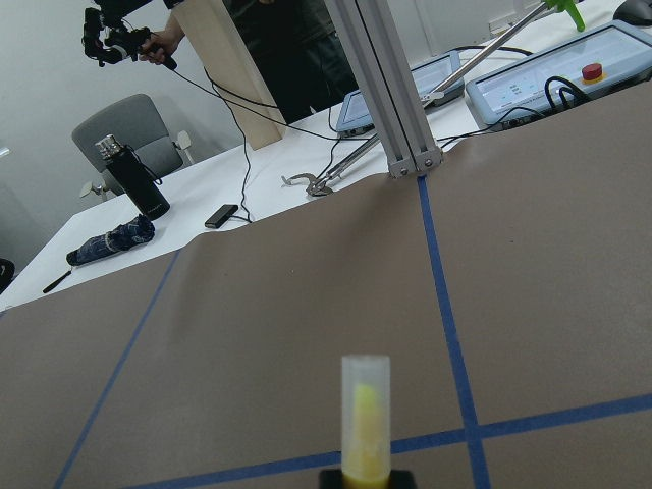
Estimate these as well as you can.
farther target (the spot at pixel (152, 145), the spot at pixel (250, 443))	the spot at pixel (152, 145)
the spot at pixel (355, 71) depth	0.542 m
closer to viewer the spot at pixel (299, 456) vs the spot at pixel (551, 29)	the spot at pixel (299, 456)
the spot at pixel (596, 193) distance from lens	0.452 m
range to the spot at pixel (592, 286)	0.374 m
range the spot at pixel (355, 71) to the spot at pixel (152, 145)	2.118 m
